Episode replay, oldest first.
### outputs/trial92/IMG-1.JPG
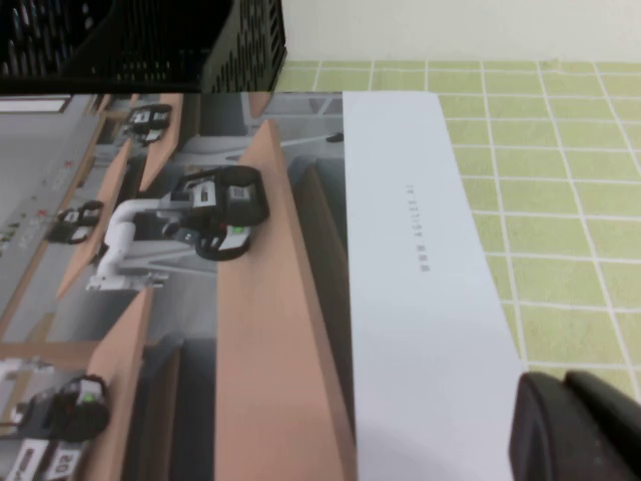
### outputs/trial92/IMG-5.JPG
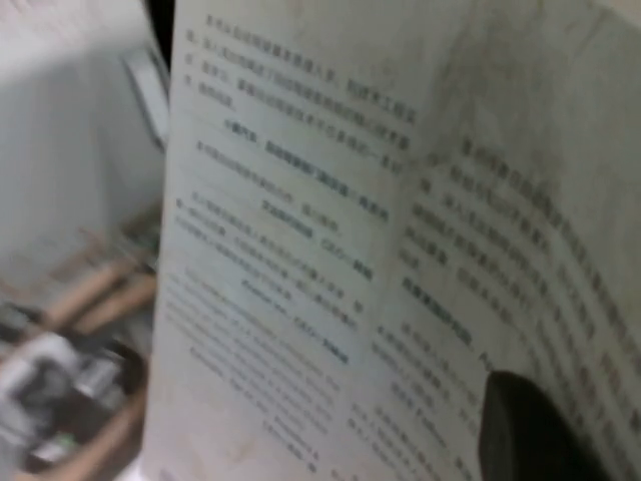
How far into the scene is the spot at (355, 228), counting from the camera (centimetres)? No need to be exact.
13cm
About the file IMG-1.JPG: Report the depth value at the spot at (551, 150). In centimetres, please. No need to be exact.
41cm
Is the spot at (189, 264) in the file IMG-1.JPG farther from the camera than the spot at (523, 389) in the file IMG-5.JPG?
Yes
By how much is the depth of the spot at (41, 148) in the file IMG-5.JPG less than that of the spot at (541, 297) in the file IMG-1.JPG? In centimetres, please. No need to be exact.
11cm
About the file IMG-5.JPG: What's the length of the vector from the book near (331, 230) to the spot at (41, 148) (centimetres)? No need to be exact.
13cm
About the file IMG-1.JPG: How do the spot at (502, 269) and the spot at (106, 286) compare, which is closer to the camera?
The spot at (106, 286)
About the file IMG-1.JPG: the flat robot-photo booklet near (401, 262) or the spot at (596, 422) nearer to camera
The spot at (596, 422)
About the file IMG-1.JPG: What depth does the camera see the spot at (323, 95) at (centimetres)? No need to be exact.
27cm
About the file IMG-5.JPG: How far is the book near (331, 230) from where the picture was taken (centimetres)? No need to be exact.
14cm
